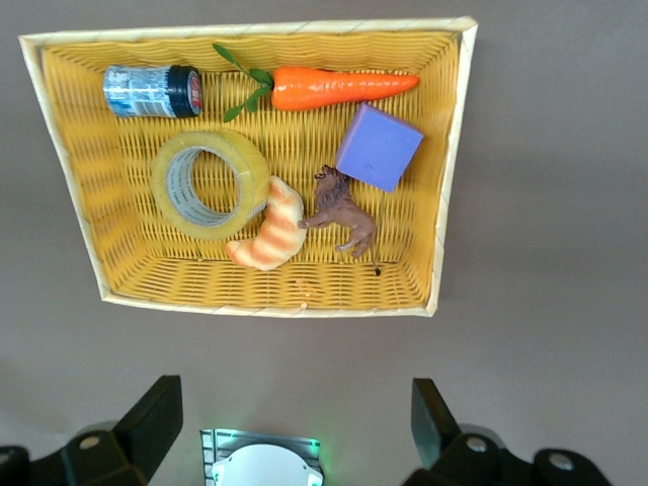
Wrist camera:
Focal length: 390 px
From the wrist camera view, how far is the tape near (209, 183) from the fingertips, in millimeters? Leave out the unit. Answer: 339
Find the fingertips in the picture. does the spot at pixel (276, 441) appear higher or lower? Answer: lower
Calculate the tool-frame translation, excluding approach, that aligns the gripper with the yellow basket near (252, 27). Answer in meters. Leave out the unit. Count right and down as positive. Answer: [-0.049, -0.220]
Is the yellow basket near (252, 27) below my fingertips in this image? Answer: no
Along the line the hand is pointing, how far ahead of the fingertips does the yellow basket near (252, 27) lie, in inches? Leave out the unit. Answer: 7.4
